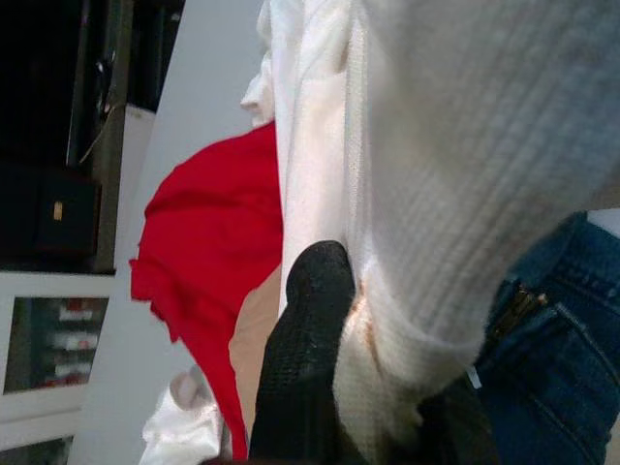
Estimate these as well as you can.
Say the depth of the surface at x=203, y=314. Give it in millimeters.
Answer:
~465 mm
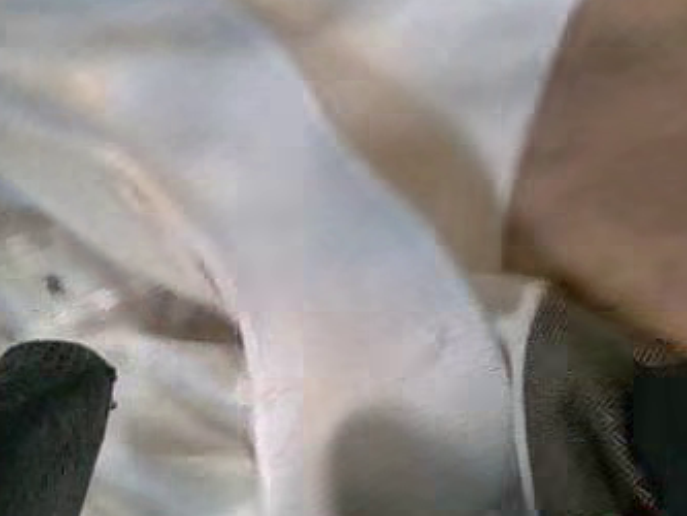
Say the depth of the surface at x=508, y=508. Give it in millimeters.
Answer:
~112 mm
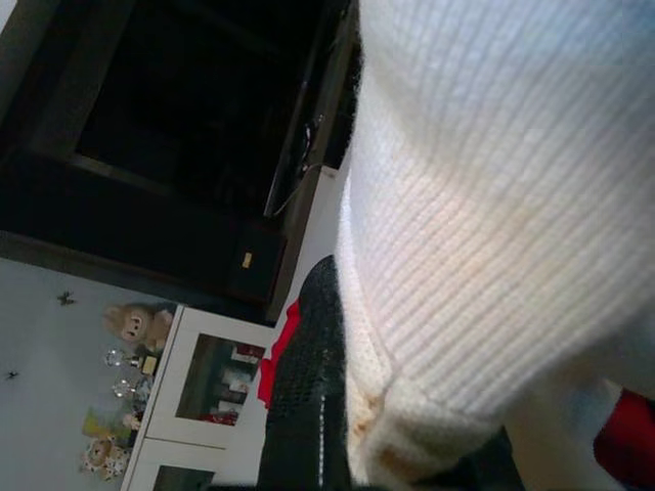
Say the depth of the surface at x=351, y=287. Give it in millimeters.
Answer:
~62 mm
